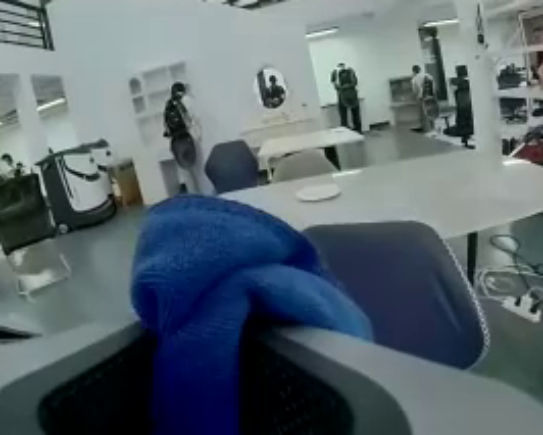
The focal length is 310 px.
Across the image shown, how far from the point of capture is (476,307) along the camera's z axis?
520 mm

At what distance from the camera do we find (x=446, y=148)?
4164 mm

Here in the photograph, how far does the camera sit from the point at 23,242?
6.623 feet

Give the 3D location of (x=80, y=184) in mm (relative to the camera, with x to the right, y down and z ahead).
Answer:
(-2376, -366, 3376)

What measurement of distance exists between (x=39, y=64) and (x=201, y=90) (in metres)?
2.635

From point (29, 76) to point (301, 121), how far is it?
13.148ft

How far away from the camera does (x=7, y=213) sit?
1.895 metres

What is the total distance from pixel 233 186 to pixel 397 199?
162.9cm

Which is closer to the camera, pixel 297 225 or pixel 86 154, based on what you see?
pixel 297 225

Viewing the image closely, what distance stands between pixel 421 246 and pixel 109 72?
15.191 ft

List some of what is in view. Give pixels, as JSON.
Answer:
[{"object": "bunched blue cloth", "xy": [203, 305]}]

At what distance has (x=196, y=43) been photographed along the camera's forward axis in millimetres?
3652

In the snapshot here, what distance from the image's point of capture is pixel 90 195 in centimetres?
347.0

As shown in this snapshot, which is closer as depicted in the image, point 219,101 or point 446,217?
point 446,217

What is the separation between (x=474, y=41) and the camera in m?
2.886

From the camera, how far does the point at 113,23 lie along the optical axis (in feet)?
11.507

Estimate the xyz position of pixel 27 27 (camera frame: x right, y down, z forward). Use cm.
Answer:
(-373.8, -294.6, 329.9)

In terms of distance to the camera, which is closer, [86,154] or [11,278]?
[11,278]
